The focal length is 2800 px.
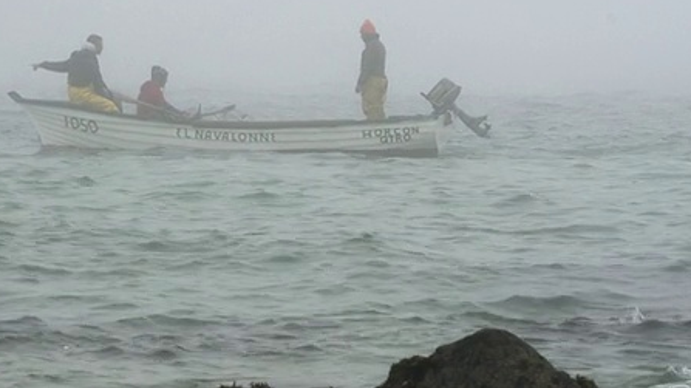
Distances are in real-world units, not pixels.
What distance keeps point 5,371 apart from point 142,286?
6047mm

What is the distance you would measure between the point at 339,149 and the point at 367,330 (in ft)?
77.7

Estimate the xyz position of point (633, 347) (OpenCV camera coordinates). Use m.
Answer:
(1.87, 0.99, 18.22)

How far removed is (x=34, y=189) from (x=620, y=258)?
443 inches

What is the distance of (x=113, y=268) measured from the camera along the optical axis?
79.3ft

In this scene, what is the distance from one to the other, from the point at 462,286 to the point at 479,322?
2697mm

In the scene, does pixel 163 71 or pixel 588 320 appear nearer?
pixel 588 320

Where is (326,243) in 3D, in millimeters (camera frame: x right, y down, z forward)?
(-182, 484, 27393)

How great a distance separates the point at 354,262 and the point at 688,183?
13859 mm

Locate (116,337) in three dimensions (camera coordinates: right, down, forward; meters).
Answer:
(-1.52, 0.96, 18.57)

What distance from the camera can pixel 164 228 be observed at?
2905cm

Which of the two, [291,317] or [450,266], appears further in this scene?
[450,266]

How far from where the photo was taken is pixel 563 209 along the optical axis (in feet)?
107

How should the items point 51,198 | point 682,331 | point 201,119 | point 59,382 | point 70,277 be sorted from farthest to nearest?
point 201,119, point 51,198, point 70,277, point 682,331, point 59,382

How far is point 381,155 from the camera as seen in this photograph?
4317 centimetres

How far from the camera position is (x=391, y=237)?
28.3m

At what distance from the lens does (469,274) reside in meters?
24.0

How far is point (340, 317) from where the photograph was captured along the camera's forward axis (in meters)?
20.3

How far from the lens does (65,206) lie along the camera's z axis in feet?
105

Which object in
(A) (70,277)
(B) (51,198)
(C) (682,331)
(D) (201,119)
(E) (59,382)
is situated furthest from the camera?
(D) (201,119)

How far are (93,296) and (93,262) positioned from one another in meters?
3.26

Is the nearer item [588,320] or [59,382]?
[59,382]

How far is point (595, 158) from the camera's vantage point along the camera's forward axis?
4510 cm
